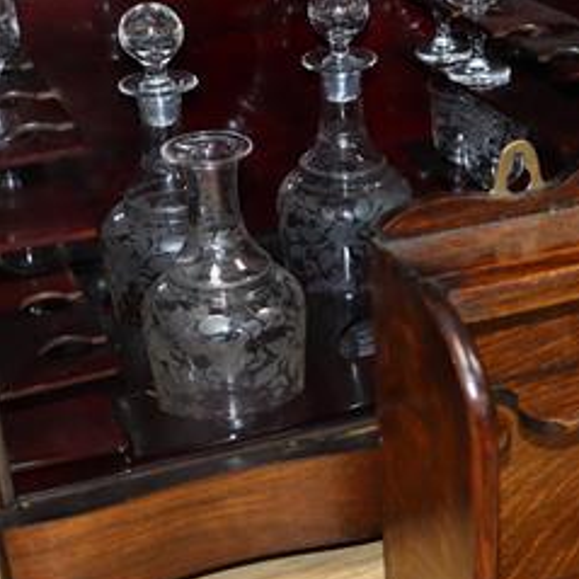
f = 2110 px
The physical width of the decanter stopper at pixel 153,61 comes out to 0.034 m.
The decanter stopper at pixel 153,61 and the etched glass decanter at pixel 153,187 are 0.063 m apart.
Along its longest axis, the etched glass decanter at pixel 153,187 measures 0.176 m.
Measured from the camera, the decanter stopper at pixel 153,61 is 0.966 m away.
